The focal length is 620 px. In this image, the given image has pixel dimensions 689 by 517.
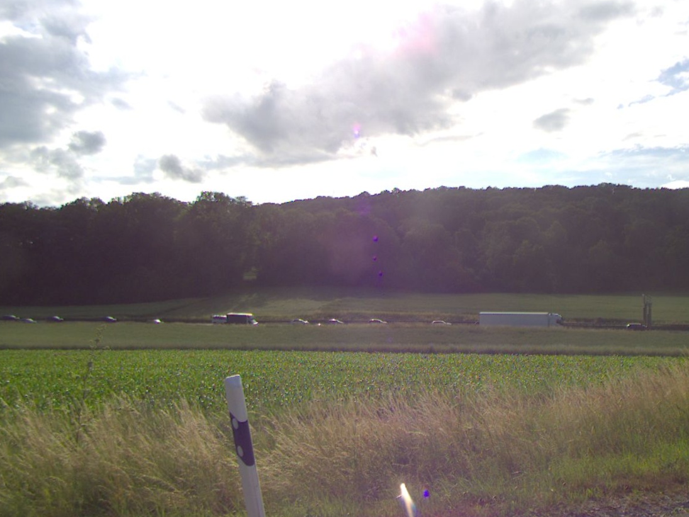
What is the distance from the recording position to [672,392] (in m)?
7.91

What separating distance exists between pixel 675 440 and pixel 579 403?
7.08 ft

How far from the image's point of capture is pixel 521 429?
22.7 ft

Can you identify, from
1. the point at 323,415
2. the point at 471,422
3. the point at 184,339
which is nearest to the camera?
the point at 471,422

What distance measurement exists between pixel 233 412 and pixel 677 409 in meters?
7.73

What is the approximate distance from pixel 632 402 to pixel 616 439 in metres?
1.26

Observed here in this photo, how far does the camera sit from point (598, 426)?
725 cm

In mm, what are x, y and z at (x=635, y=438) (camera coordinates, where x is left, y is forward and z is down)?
(-3308, 6699, 1957)

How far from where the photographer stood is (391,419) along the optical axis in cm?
686

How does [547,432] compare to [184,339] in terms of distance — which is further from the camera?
[184,339]

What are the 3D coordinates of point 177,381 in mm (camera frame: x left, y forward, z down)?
(5176, 19578, 3706)

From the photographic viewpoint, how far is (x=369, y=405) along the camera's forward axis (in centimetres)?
1132

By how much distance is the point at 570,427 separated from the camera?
296 inches

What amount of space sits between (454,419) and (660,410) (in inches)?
114

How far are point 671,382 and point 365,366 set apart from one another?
73.0 ft

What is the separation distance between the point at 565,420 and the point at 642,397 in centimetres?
132

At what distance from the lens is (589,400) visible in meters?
7.26

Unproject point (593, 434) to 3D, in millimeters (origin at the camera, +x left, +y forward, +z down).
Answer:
(-3011, 7174, 2037)

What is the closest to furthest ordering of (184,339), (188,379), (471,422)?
(471,422) < (188,379) < (184,339)

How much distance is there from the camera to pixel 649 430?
6.34 m

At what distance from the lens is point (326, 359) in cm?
3486

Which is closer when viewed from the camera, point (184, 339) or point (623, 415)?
point (623, 415)

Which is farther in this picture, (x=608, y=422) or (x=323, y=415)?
(x=323, y=415)
